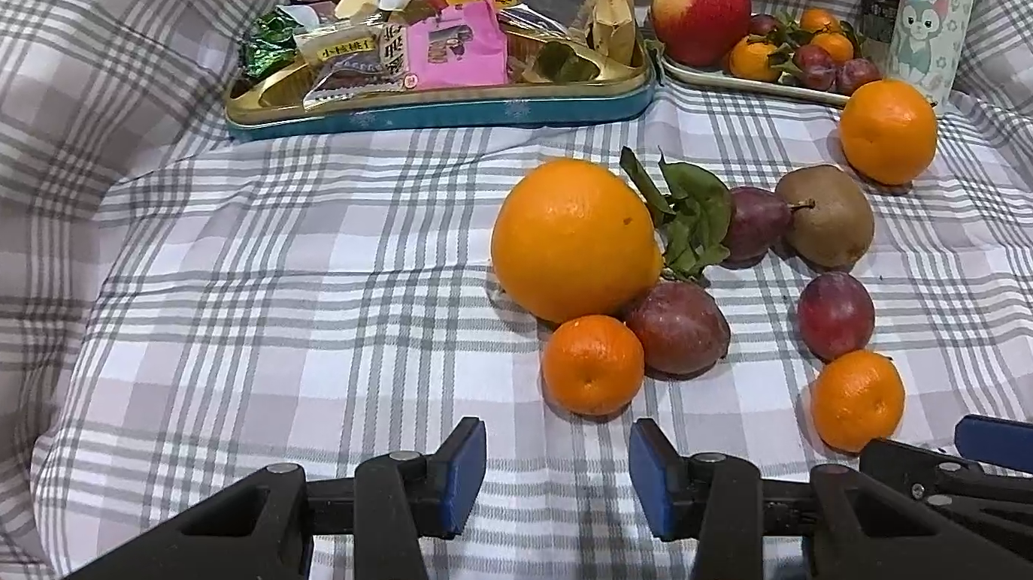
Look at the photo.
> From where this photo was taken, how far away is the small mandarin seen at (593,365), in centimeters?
20.7 centimeters
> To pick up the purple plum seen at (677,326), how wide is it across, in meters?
0.035 meters
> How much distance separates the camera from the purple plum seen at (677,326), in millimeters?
220 millimeters
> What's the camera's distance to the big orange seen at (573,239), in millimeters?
212 millimeters
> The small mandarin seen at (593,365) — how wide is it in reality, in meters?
0.040 meters
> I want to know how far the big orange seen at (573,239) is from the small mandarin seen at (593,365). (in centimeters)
4.8 centimeters
